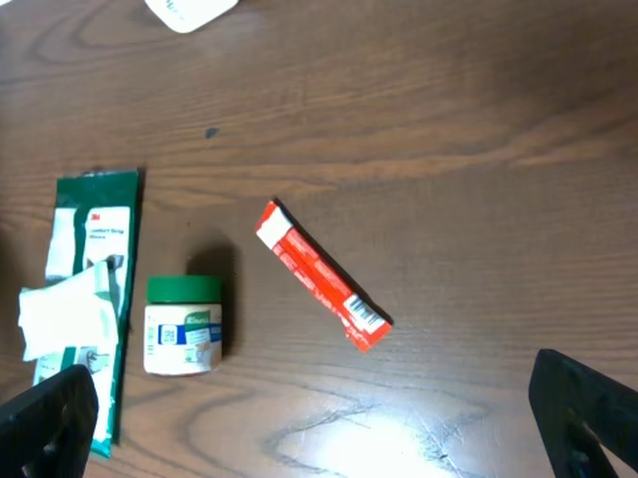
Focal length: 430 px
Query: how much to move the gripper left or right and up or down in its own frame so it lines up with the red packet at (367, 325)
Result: Right: 50 mm; down: 136 mm
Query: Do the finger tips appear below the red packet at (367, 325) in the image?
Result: Yes
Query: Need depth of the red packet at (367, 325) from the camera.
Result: 344 mm
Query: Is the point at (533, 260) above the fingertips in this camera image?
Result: Yes
